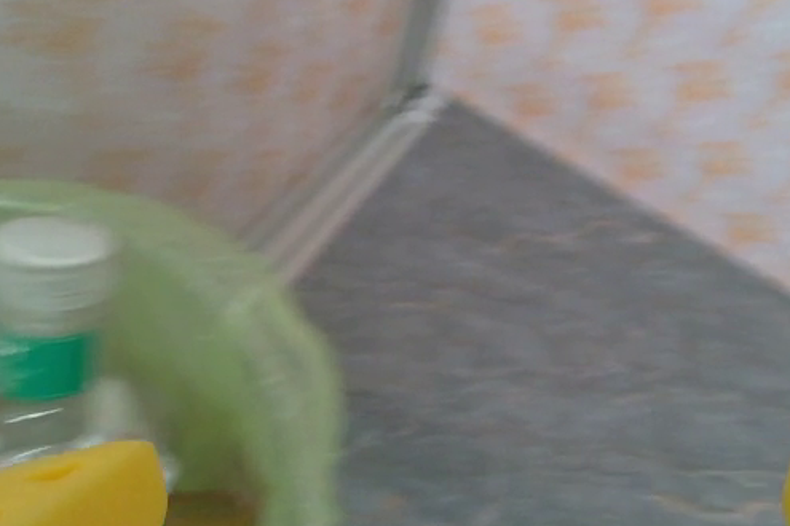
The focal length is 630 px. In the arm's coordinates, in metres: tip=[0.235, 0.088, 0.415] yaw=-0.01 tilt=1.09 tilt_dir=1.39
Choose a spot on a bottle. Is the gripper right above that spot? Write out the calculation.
Bottle: pixel (34, 319)
Spot straight below the gripper: below the picture
Gap right in the picture ≈ -0.117 m
Gap up in the picture ≈ 0.075 m
Picture right, in the arm's axes = (cos(yaw), sin(yaw)) = (cos(-0.01), sin(-0.01)) = (1.000, -0.010)
Picture up, in the arm's axes = (-sin(yaw), cos(yaw)) = (0.010, 1.000)
Move = gap right × picture right + gap up × picture up = -0.117 × (1.000, -0.010) + 0.075 × (0.010, 1.000) = (-0.116, 0.076) m
New position = tip + move = (0.235, 0.088) + (-0.116, 0.076) = (0.119, 0.164) m
Distance to move = √((-0.116)² + 0.076²) = 0.139 m
Lined up (within 0.02 m)? 0.139 ≥ 0.02, so no
